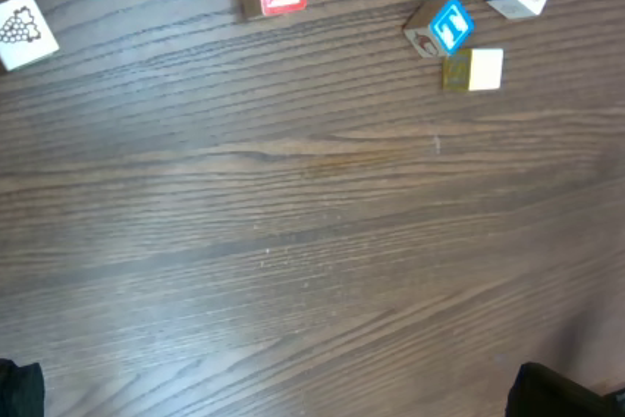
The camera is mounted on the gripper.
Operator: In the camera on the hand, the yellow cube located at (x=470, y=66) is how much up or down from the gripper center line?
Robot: 1.9 centimeters up.
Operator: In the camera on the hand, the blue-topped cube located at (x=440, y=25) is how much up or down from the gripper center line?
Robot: 4.8 centimeters up.
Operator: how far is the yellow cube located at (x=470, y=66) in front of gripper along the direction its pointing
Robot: 30.0 centimeters.
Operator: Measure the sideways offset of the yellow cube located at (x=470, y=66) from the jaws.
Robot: 16.2 centimeters right.
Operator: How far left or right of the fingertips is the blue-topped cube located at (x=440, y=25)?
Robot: 13.3 centimeters right.
